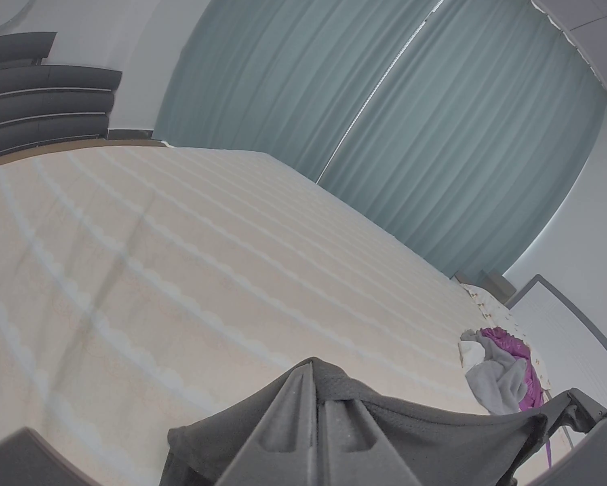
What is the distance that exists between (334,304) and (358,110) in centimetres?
136.0

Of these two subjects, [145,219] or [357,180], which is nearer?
[145,219]

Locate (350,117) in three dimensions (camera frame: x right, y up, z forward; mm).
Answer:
(298, 832, 1265)

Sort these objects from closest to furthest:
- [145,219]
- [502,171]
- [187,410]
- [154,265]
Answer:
[187,410], [154,265], [145,219], [502,171]

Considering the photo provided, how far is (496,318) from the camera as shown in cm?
78.8

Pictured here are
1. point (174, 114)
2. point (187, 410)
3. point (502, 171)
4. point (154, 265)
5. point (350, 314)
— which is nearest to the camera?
point (187, 410)

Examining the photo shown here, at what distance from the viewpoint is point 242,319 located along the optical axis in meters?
0.226

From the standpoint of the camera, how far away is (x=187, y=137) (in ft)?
5.216

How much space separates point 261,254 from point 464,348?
1.777ft

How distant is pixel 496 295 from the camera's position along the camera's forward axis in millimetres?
1162

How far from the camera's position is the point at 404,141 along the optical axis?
1.226 metres

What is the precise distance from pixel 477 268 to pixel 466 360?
4.672ft

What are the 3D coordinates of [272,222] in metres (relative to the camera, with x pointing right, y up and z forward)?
(-0.070, 0.045, 0.468)

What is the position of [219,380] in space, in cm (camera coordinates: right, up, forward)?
(-7.7, -12.0, 15.7)

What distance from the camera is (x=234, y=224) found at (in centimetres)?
38.4

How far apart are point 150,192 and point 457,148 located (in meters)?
1.615

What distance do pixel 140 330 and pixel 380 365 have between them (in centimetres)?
30.3

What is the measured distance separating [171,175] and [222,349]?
406 millimetres

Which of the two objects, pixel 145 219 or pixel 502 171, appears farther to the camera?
pixel 502 171

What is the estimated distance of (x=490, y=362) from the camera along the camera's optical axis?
0.335 m

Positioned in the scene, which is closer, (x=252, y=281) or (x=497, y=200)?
(x=252, y=281)

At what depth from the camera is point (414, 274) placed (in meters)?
0.746

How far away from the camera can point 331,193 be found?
1472mm
